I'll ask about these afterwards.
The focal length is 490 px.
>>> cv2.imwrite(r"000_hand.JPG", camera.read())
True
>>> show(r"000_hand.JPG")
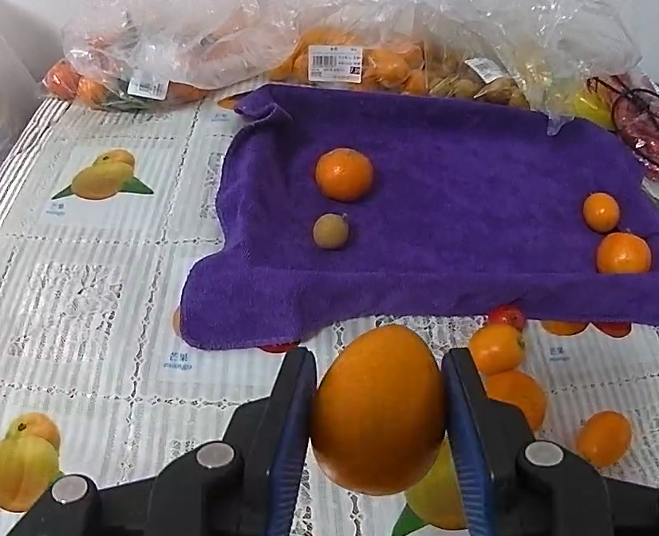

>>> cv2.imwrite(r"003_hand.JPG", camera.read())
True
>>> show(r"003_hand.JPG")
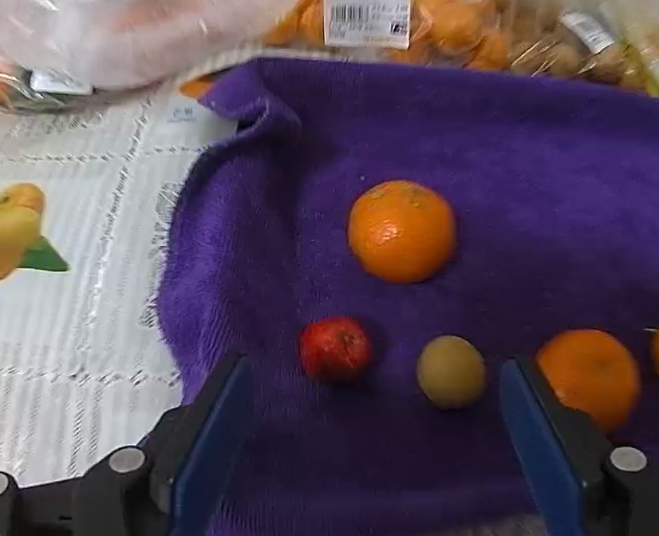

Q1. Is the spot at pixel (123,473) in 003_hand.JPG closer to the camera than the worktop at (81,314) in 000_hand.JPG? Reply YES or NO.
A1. YES

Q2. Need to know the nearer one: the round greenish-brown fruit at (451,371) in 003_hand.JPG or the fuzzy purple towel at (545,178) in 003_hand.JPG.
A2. the round greenish-brown fruit

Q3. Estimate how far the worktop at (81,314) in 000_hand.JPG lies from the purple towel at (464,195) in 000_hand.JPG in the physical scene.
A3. 30.4 cm

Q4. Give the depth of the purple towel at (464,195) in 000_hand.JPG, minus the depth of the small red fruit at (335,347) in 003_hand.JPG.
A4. 22.3 cm

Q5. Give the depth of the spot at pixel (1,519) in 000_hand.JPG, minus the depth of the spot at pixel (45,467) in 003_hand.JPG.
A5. 4.7 cm

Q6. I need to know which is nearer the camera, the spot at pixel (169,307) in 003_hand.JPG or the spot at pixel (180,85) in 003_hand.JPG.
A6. the spot at pixel (169,307) in 003_hand.JPG

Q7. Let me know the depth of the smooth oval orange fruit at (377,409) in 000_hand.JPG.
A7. 10.2 cm

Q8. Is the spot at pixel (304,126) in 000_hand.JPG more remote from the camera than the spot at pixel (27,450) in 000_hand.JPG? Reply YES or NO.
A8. YES

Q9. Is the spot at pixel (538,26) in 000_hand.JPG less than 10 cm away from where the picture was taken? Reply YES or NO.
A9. NO

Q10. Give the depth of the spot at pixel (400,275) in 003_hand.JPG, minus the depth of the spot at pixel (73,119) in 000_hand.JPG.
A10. -23.2 cm

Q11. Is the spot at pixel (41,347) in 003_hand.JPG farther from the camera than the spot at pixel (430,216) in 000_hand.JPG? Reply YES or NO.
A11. NO

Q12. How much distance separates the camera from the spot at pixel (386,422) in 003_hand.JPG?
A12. 16.7 cm

